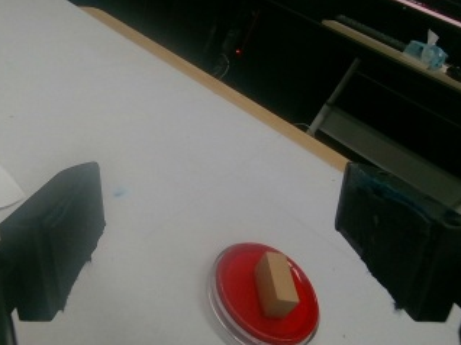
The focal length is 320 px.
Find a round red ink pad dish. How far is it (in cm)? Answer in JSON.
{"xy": [252, 328], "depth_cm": 19.0}
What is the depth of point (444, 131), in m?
1.418
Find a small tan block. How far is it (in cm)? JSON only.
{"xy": [277, 294], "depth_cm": 18.6}
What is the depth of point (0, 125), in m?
0.280
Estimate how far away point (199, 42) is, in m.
1.948
